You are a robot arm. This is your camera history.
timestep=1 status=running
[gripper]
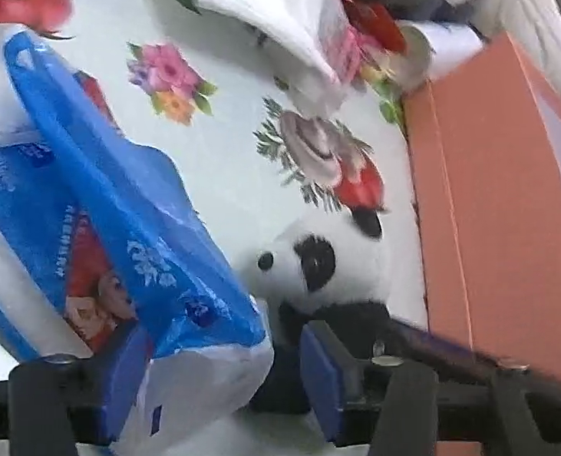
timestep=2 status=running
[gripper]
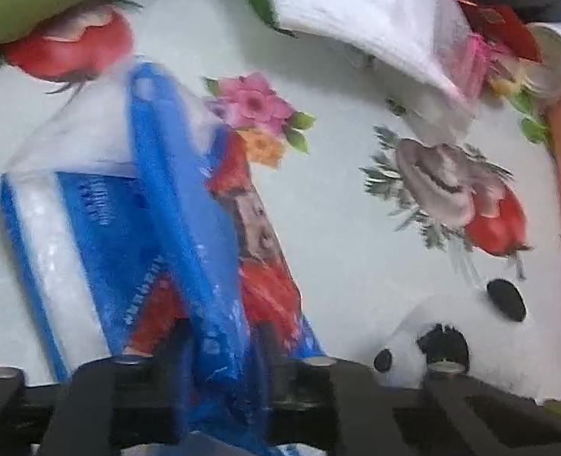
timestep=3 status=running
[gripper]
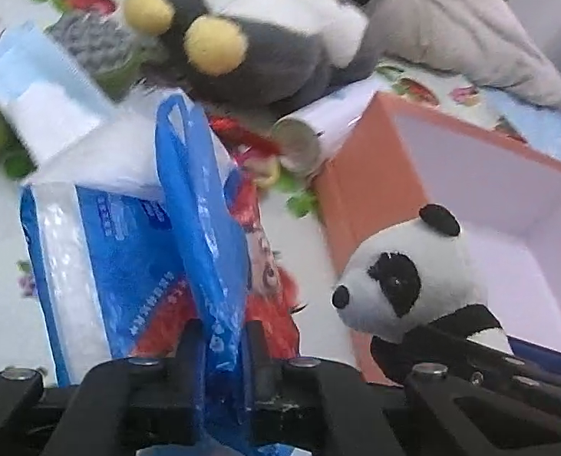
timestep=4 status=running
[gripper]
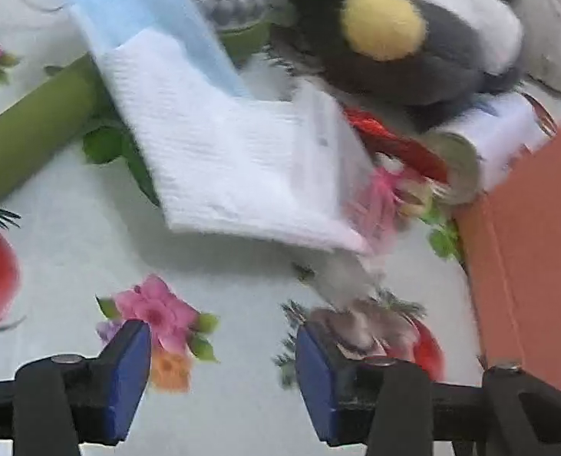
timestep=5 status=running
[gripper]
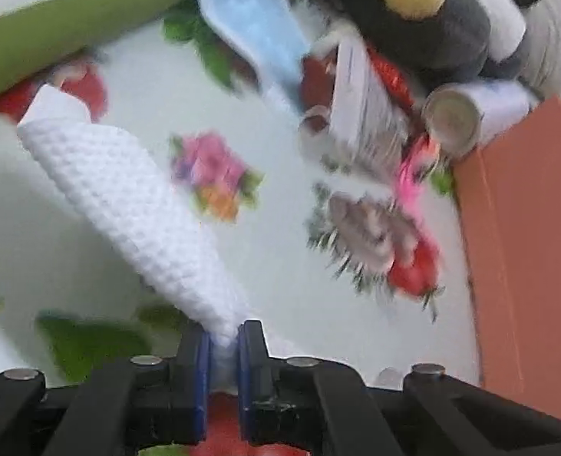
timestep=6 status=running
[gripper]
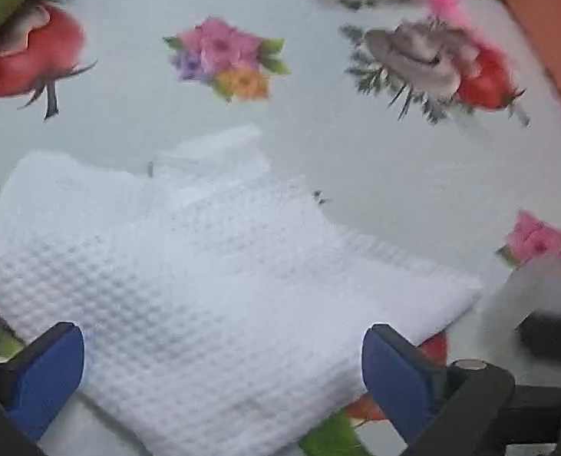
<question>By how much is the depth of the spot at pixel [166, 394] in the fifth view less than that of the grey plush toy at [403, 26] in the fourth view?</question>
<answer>268 mm</answer>
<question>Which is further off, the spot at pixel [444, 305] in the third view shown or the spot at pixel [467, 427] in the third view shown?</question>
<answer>the spot at pixel [444, 305] in the third view shown</answer>
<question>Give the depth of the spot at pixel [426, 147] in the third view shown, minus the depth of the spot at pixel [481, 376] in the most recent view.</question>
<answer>454 mm</answer>
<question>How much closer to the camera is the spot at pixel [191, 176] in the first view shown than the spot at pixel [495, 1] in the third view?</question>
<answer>943 mm</answer>
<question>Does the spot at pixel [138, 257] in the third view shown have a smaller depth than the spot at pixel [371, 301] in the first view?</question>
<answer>yes</answer>
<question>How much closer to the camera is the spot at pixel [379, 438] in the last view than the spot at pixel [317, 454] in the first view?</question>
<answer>87 mm</answer>
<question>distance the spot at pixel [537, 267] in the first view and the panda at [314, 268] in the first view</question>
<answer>179 mm</answer>
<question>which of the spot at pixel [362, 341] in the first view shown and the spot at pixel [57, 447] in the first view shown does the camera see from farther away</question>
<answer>the spot at pixel [362, 341] in the first view shown</answer>
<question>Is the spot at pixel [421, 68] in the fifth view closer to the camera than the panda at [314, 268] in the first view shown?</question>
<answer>no</answer>
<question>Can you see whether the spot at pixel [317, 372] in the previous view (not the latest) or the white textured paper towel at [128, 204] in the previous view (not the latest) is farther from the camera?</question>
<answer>the white textured paper towel at [128, 204] in the previous view (not the latest)</answer>
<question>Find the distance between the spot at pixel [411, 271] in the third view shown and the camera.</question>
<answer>222 mm</answer>
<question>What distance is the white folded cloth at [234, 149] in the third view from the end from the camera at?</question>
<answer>296 mm</answer>
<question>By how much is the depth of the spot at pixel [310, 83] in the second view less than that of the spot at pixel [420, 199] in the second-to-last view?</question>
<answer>140 mm</answer>
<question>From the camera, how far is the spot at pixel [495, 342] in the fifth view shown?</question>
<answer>387 mm</answer>
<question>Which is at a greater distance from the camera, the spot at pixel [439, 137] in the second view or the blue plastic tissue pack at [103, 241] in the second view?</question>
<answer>the spot at pixel [439, 137] in the second view</answer>
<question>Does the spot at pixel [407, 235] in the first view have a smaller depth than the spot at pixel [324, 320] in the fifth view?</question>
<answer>no</answer>
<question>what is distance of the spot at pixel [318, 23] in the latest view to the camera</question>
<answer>302 mm</answer>
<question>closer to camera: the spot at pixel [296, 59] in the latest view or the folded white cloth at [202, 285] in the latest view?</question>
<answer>the folded white cloth at [202, 285] in the latest view</answer>
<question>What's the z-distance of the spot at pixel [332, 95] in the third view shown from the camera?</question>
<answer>611 mm</answer>
